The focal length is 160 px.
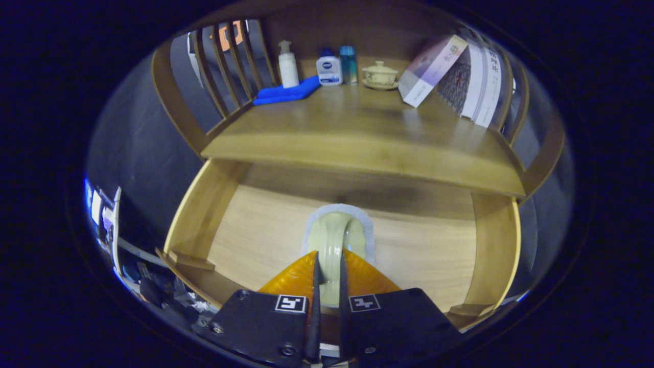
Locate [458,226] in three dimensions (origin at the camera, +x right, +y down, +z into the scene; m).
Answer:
(0.227, 0.083, 0.221)

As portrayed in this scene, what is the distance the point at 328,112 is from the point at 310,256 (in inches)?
9.36

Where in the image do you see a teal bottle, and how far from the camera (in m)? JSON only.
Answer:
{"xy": [348, 64], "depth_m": 0.286}

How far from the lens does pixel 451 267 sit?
0.183 meters

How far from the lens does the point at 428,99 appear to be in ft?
0.886

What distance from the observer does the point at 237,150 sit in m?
0.208

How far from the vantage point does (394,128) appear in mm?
201

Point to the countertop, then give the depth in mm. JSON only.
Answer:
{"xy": [357, 132], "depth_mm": 199}

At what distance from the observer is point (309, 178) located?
1.048 feet

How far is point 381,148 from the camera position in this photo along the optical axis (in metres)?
0.175

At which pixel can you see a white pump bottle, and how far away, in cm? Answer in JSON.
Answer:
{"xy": [288, 66], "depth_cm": 29.4}

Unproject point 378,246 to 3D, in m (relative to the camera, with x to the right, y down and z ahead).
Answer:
(0.072, 0.104, 0.228)

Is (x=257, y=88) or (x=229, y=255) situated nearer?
(x=229, y=255)

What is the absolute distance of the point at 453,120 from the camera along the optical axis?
0.702 feet

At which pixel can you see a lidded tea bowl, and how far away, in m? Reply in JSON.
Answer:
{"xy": [379, 74], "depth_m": 0.259}

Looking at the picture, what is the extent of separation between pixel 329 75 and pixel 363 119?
0.229 metres

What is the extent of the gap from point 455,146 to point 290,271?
24.6 cm

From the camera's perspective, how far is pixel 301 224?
0.872 ft

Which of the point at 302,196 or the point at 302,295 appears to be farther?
the point at 302,196

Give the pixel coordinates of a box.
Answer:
(431,69)

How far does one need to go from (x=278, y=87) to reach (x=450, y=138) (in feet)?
1.300

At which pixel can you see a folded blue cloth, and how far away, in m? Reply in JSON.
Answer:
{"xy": [287, 92], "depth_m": 0.294}

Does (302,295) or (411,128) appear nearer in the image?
(302,295)
